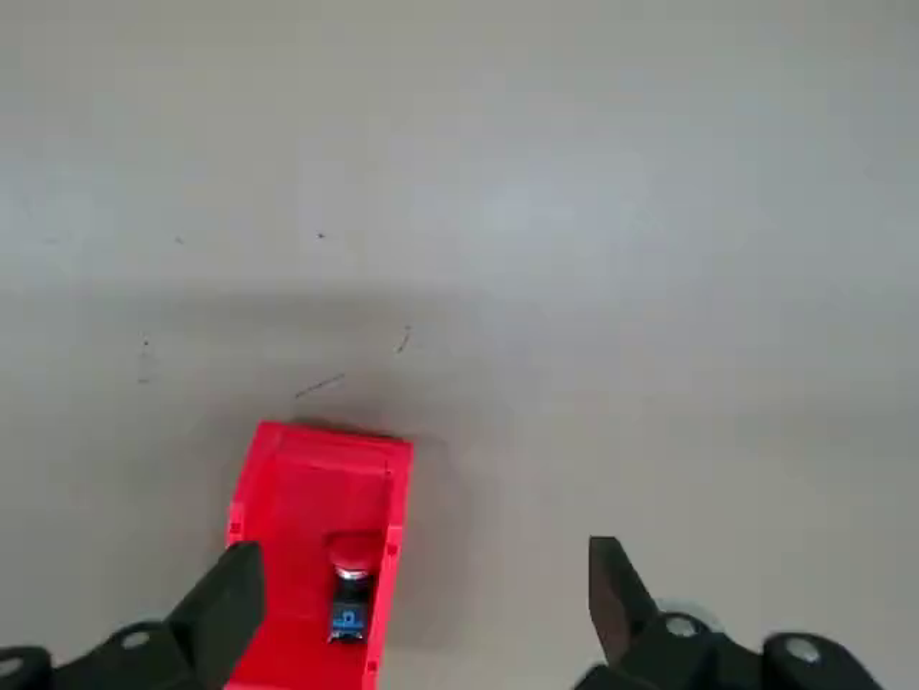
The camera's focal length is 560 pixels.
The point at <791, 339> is 0.0 inches above the tabletop.
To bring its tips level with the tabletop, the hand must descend 10.8 inches.
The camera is 16.5 inches above the tabletop.
